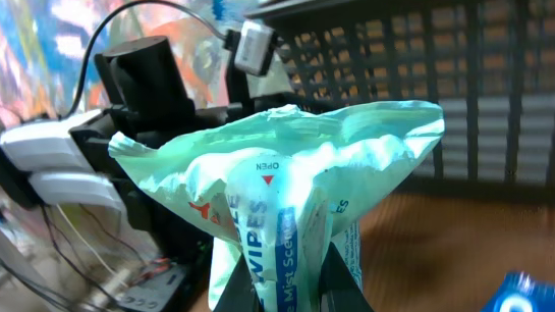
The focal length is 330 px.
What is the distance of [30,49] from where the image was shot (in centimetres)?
107.7

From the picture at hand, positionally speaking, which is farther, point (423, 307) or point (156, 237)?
point (156, 237)

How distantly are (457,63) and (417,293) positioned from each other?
0.23 m

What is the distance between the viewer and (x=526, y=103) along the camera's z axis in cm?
29.5

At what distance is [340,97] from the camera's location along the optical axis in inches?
15.45

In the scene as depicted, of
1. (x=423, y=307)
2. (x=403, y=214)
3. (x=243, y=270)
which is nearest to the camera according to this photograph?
(x=243, y=270)

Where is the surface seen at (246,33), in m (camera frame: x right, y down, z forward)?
(-0.026, -0.106, 0.285)

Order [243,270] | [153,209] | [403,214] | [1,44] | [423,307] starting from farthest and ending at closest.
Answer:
1. [1,44]
2. [403,214]
3. [153,209]
4. [423,307]
5. [243,270]

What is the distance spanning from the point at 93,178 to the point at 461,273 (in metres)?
0.41

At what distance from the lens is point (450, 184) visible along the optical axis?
38.4 centimetres

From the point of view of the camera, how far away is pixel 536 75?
280 mm

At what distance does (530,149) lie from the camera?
0.32 meters

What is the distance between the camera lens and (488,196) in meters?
0.38

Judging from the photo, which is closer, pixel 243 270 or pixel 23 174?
pixel 243 270

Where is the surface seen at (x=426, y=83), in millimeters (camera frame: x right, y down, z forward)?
(149, -73, 327)

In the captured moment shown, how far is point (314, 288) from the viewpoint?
7.4 centimetres

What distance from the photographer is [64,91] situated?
112.1 cm

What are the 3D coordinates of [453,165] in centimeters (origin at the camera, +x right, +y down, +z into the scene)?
(19.8, 1.1, 36.7)

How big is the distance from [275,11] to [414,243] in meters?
0.31

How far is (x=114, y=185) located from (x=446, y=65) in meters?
0.36

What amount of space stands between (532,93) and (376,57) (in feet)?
0.47

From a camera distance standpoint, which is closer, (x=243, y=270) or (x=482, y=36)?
(x=243, y=270)

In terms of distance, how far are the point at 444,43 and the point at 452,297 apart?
0.24 meters
